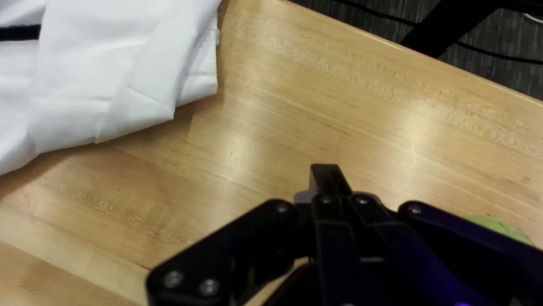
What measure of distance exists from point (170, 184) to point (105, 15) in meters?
0.142

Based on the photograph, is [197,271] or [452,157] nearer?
[197,271]

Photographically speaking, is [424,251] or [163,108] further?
[163,108]

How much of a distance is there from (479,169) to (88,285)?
0.331 metres

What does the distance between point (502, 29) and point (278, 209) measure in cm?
158.1

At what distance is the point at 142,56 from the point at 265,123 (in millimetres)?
106

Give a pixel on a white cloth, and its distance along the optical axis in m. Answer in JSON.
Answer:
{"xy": [106, 76], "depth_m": 0.230}

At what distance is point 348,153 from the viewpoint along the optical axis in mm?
259

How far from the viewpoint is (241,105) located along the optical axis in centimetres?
26.5

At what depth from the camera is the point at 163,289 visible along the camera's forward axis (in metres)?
0.078

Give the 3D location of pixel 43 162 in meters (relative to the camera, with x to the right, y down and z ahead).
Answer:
(-0.191, 0.008, 0.261)

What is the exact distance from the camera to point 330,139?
261mm

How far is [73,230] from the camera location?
25.4 cm

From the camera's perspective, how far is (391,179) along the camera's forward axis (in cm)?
25.7

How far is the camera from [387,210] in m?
0.126

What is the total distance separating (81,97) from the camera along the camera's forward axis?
226 mm

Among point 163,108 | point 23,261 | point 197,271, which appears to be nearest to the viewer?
point 197,271

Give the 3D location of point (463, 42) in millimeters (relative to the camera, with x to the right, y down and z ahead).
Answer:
(783, -451, 1270)
